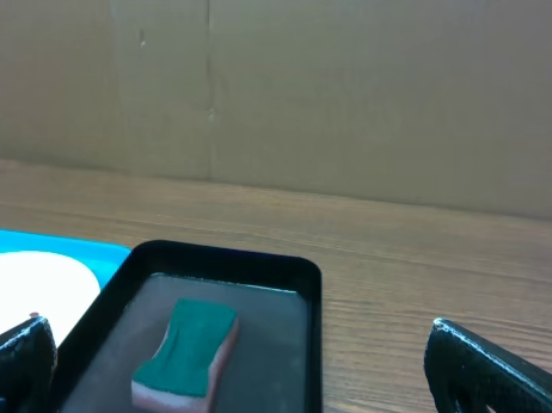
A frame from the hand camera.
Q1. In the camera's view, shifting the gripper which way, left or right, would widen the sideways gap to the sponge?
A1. right

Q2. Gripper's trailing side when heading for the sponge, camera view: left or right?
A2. right

